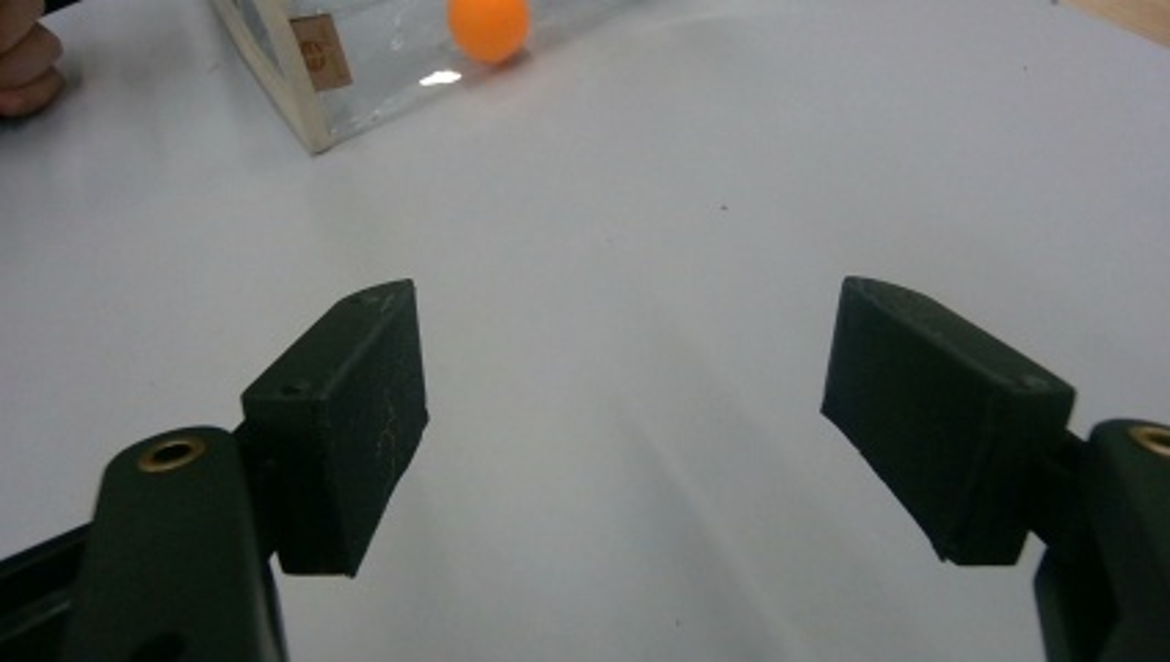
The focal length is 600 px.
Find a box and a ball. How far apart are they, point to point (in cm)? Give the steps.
Box: at (310, 64), depth ≈ 26.5 cm
Ball: at (489, 28), depth ≈ 28.7 cm
Offset across the image ≈ 8.1 cm
Depth offset = 28.7 - 26.5 = 2.2 cm
Straight-line distance = √(offset across the image² + depth offset²) = √(8.1² + 2.2²) = 8.4 cm
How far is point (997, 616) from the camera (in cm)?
15.1
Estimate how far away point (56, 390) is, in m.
0.230
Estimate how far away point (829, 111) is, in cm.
26.0
